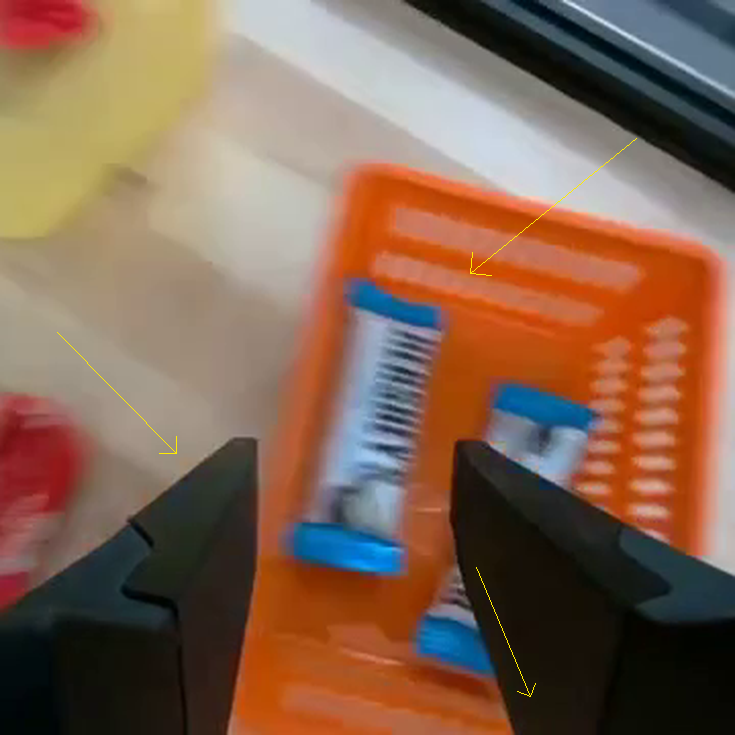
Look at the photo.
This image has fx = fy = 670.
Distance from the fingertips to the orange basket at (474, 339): fourteen centimetres.
